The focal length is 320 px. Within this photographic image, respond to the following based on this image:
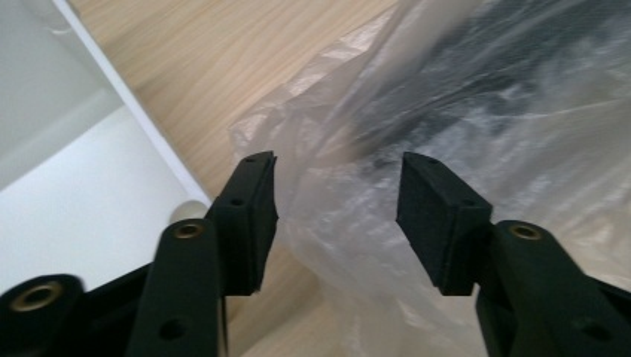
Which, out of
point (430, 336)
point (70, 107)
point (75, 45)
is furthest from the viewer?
point (70, 107)

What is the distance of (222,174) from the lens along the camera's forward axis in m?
0.21

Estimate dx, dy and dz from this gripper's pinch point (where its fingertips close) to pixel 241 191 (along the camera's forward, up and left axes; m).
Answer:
(-0.031, 0.004, 0.028)

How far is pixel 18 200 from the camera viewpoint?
8.55 inches

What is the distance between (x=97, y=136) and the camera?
22.9 cm

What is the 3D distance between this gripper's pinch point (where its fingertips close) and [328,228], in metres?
0.07

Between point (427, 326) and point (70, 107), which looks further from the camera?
point (70, 107)

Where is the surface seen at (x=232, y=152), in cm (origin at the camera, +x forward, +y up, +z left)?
(21.1, 1.7, 5.4)

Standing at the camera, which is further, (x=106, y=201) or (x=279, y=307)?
(x=106, y=201)

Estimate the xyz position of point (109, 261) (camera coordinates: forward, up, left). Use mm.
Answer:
(195, -50, 126)

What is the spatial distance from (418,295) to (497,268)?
0.11 m

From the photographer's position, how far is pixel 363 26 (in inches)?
9.12

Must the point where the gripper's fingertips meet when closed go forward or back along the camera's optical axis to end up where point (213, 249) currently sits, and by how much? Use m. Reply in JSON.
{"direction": "back", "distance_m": 0.046}

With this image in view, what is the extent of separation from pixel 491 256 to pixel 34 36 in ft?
0.86

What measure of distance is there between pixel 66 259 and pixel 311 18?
234 millimetres

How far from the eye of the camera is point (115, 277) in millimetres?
191

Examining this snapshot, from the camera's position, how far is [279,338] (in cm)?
17.0

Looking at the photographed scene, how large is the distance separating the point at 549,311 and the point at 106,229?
228 mm

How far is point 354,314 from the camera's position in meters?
0.17

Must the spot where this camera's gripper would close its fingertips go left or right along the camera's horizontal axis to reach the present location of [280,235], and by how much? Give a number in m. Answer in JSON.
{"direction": "left", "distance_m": 0.030}

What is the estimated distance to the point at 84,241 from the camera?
201 mm

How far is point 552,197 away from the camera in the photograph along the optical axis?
0.17 metres

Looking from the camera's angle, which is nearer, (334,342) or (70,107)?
(334,342)

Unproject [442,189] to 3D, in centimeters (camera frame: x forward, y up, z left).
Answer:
(8.2, -0.3, -3.2)

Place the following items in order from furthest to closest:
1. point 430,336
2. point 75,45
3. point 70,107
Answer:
point 70,107
point 75,45
point 430,336
